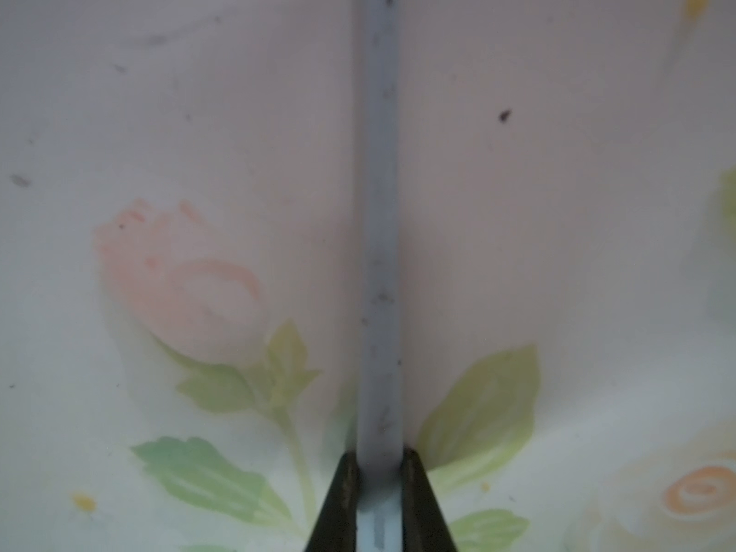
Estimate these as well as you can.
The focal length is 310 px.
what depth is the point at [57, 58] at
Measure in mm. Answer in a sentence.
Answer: The range from the camera to the point at [57, 58] is 65 mm.
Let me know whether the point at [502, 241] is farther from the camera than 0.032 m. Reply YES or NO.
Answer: YES.
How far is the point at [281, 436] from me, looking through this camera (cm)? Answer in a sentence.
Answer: From the viewpoint of this photo, the point at [281, 436] is 9.3 cm away.
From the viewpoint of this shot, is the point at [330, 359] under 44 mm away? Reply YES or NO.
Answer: NO.
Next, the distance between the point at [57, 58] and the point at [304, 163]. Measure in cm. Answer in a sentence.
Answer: Going straight from the point at [57, 58] to the point at [304, 163] covers 5.1 cm.
